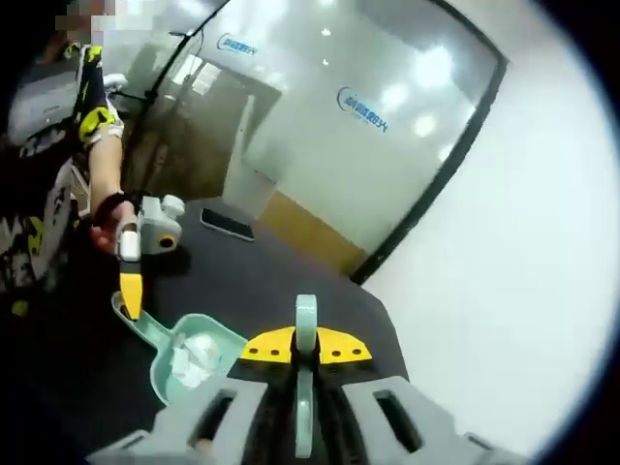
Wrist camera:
| the spot at x=356, y=150 depth | 762 mm |
| more distant of the spot at x=379, y=250 / the spot at x=419, y=358 | the spot at x=379, y=250 |
| distance from camera to the spot at x=298, y=354 | 87 mm |
| range to the spot at x=474, y=225 | 477 mm |
| Distance (the spot at x=419, y=358, the spot at x=474, y=225) | 423 mm |
| distant one of the spot at x=362, y=86, the spot at x=370, y=273 | the spot at x=370, y=273 |
